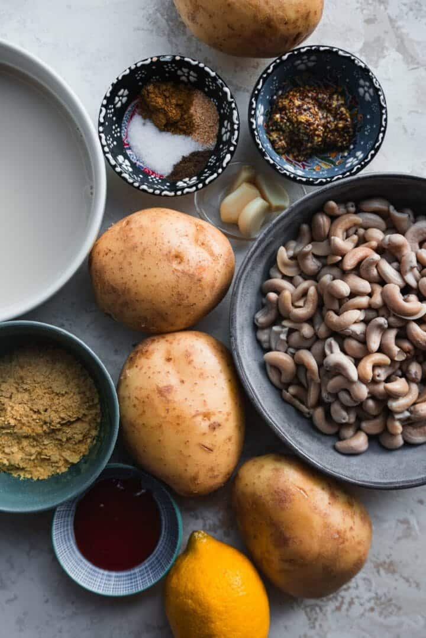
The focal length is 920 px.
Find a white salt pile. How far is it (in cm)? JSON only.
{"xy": [158, 145], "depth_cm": 58.6}
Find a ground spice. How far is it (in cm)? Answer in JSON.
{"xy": [309, 122], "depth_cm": 57.5}
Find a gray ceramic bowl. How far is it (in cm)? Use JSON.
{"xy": [128, 575], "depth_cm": 56.5}
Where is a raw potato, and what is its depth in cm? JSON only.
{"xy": [183, 410], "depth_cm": 53.6}
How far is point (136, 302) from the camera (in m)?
0.547
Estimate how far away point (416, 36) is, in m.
0.613
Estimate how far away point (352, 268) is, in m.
0.549
